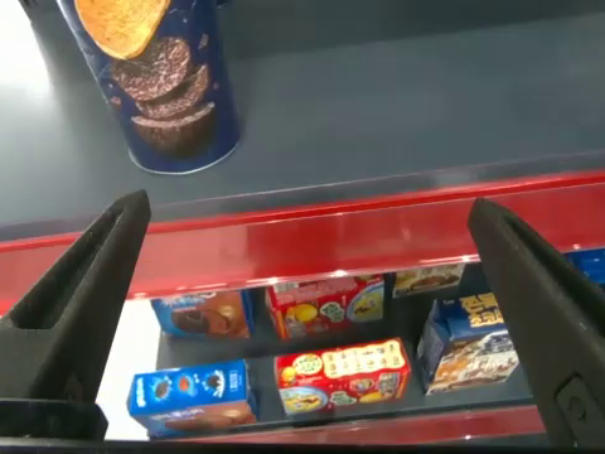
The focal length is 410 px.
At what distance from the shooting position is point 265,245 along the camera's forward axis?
203mm

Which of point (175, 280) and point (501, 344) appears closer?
point (175, 280)

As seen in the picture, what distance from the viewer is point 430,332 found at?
1.499ft

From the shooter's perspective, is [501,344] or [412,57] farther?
[501,344]

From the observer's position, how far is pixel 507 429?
20.10 inches

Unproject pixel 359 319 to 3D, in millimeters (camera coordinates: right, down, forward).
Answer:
(78, 127, 570)

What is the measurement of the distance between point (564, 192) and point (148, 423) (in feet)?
1.50

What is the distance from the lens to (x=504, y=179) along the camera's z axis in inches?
8.12

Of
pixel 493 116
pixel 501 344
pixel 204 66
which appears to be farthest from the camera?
pixel 501 344

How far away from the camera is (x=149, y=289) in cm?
20.8

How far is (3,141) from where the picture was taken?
24.7 centimetres

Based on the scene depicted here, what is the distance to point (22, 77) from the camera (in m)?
0.30

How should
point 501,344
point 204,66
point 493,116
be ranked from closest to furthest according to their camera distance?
point 204,66, point 493,116, point 501,344

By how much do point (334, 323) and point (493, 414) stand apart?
0.21 metres

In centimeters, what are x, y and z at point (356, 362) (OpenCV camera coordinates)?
(5.9, 15.1, 46.2)

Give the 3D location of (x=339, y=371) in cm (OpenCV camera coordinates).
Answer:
(4.0, 16.0, 45.6)

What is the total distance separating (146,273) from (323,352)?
1.022 feet

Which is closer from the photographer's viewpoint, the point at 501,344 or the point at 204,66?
the point at 204,66

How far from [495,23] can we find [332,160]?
0.599 feet

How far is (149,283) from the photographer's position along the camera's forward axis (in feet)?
0.68

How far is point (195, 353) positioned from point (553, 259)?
0.54 meters

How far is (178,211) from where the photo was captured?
0.20 metres
